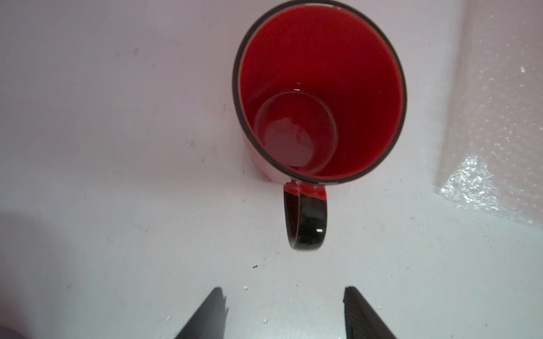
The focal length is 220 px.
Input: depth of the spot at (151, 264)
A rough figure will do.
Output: Around 17 cm.
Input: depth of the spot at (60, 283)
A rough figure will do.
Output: Around 16 cm.
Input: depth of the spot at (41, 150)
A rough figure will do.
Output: Around 17 cm.
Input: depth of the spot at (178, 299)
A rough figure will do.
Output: Around 17 cm.
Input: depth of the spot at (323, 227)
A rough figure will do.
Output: Around 11 cm.
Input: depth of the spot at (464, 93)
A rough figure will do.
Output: Around 21 cm.
